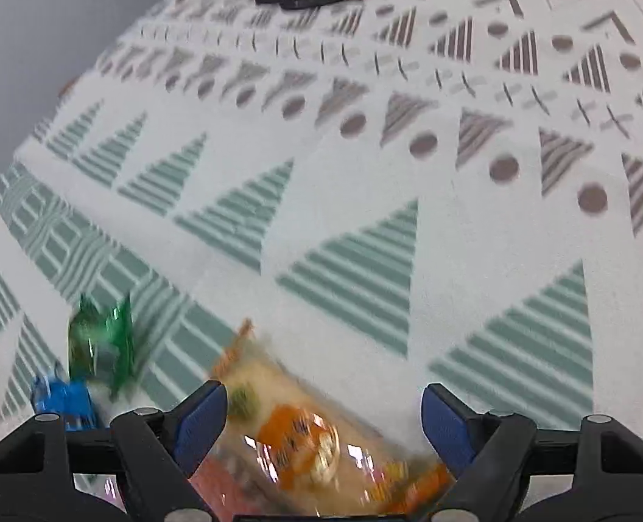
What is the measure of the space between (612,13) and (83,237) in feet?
1.356

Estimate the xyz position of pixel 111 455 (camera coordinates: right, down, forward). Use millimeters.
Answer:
(-42, 39, 79)

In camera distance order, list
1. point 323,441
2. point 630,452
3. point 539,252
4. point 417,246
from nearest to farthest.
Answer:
point 630,452
point 323,441
point 539,252
point 417,246

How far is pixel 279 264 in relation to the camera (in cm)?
21.8

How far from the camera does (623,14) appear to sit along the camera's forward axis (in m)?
0.240

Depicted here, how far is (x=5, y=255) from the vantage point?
12.67 inches

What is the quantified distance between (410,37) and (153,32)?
0.293 metres

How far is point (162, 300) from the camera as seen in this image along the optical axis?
235 millimetres

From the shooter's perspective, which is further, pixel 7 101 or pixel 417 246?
pixel 7 101

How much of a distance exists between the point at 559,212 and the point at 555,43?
13.9 centimetres

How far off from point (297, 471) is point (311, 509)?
0.55 inches

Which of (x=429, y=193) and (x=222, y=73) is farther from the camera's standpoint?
(x=222, y=73)

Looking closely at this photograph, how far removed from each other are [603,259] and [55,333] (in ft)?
1.010

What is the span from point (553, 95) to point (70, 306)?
0.320m

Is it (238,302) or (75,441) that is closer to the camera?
(75,441)

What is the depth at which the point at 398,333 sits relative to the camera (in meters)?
0.180

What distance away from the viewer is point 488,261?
183 mm

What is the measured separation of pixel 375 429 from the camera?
0.162 metres

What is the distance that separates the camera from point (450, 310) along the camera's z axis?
178mm

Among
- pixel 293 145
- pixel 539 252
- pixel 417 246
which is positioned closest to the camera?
pixel 539 252

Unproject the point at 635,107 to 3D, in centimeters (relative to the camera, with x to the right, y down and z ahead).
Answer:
(17.4, -8.8, 19.9)

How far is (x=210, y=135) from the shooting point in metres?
0.295

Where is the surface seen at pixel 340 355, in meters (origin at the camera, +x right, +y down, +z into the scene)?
(0.008, 0.039, 0.184)
